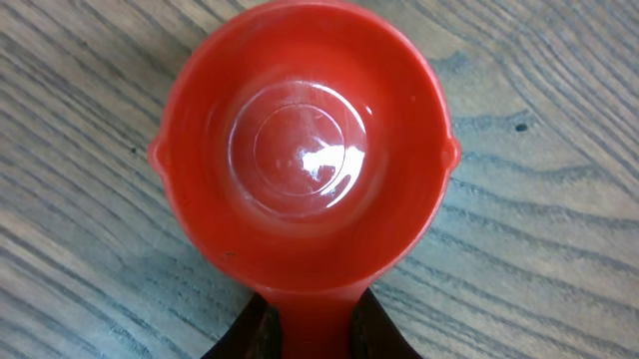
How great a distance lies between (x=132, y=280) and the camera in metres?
0.100

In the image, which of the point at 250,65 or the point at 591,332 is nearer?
the point at 250,65

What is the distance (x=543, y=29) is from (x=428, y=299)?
0.101 meters

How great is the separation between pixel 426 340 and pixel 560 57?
0.108 meters

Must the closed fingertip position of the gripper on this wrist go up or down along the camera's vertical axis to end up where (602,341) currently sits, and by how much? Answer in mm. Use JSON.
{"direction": "down", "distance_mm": 26}

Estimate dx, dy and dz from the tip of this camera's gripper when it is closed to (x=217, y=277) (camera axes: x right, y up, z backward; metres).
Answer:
(-0.032, 0.003, -0.007)

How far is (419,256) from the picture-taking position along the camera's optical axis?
109mm

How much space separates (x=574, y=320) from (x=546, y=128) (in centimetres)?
7.1

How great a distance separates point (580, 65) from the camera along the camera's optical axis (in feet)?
0.368

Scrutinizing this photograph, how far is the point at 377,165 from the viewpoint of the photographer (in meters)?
0.095

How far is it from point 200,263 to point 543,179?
0.119 metres

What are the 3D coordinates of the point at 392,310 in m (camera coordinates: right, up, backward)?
(0.024, -0.044, -0.109)

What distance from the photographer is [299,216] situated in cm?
9.6

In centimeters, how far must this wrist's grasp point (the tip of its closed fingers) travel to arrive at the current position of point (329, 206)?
2.6

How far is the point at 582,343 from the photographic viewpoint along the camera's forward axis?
117 millimetres

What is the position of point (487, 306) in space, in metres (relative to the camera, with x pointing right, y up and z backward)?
(0.058, -0.044, -0.113)

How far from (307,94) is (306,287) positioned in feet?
0.173

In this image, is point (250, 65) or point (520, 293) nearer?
point (250, 65)

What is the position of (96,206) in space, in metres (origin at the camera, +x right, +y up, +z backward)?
(-0.068, -0.008, -0.098)

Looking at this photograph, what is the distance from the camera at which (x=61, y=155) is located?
0.315 feet

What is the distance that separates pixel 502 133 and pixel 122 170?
0.124 meters

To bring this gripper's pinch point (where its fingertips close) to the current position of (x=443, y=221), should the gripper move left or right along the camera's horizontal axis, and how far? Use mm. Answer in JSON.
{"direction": "right", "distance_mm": 43}

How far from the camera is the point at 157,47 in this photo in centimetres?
9.7

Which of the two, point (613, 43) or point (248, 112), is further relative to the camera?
point (613, 43)

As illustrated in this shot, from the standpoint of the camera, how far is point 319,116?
9.5 cm
